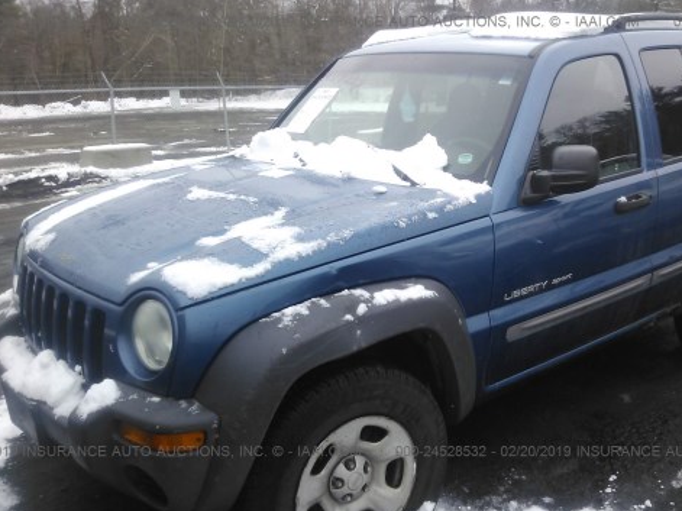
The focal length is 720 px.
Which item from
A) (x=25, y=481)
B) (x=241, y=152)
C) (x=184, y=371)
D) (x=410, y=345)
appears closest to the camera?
(x=184, y=371)

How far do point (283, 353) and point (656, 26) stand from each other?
2942mm

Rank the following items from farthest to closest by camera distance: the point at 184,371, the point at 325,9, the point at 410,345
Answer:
1. the point at 325,9
2. the point at 410,345
3. the point at 184,371

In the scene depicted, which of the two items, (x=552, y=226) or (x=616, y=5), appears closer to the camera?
(x=552, y=226)

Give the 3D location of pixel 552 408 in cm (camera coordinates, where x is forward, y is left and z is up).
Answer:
(389, -116, -84)

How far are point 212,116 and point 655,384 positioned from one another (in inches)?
911

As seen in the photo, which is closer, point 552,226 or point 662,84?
point 552,226

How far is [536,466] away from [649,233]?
1264 millimetres

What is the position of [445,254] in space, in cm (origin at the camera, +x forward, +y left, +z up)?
(269, -39, 1)

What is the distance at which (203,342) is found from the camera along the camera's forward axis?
2.20 meters

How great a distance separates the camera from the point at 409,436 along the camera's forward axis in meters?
2.68

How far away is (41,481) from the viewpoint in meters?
3.31

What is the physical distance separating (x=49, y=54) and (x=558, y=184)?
1555 inches

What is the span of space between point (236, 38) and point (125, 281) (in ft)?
136

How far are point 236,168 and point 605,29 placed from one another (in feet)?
6.36

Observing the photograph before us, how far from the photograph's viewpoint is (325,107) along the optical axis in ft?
13.0

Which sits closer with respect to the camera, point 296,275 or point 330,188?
point 296,275

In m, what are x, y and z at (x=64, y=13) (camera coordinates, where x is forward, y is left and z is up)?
(41.52, 15.27, 13.38)

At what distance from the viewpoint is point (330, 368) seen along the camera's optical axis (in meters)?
2.50

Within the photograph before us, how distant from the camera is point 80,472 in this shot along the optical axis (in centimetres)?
336

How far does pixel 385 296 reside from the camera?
2.48 metres

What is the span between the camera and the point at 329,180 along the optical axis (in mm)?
3136

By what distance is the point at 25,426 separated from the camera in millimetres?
2730
